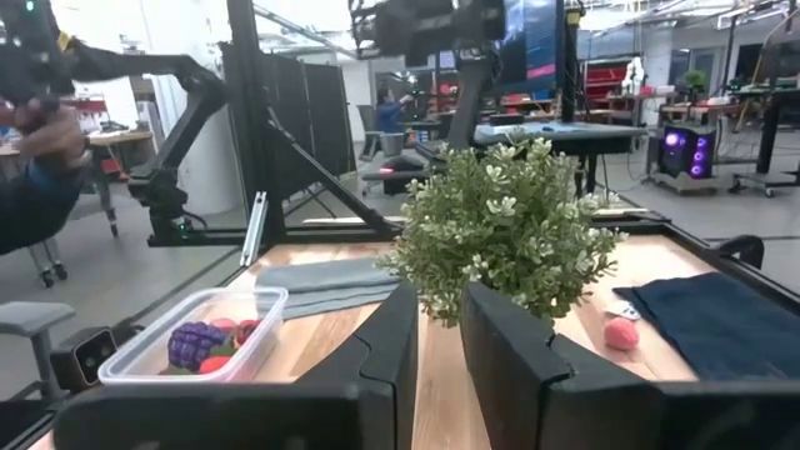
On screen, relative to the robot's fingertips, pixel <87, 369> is lower.
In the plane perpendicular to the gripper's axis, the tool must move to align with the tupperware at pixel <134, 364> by 25.7 centimetres to the left and 19.2 centimetres down.
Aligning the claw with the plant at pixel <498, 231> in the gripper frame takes 6.0 centimetres to the right and 5.1 centimetres down.
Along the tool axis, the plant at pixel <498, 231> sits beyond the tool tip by 18.1 centimetres.
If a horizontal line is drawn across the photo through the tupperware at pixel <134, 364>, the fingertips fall above it.
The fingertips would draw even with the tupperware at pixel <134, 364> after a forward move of 20.7 centimetres.
